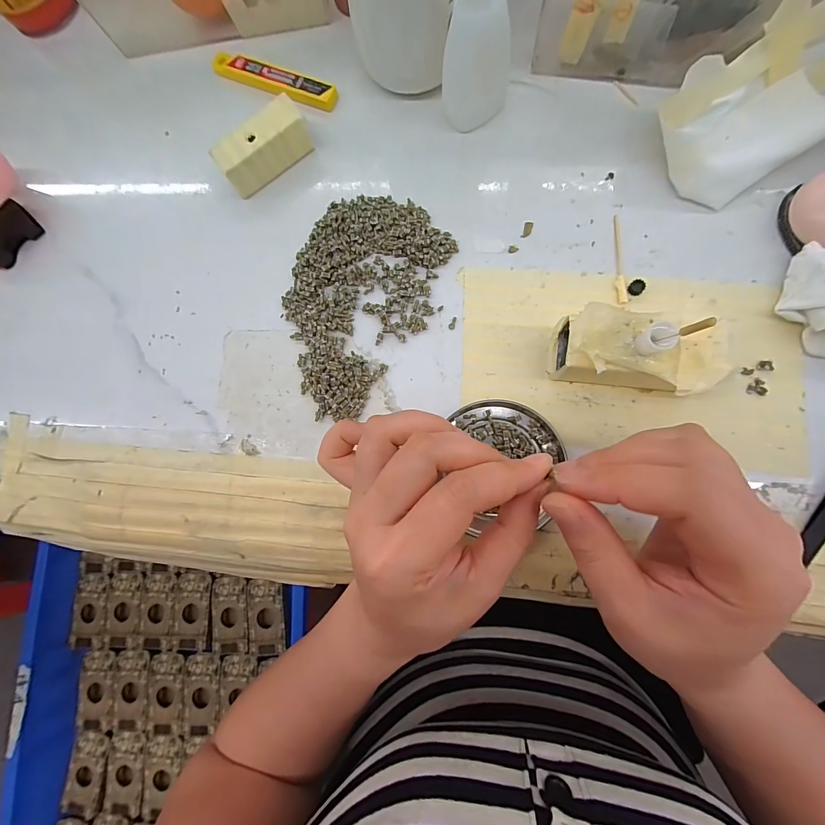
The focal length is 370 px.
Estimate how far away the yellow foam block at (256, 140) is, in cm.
26.0
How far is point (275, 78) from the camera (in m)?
0.273
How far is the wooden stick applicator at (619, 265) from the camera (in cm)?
23.4
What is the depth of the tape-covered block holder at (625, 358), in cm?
20.4
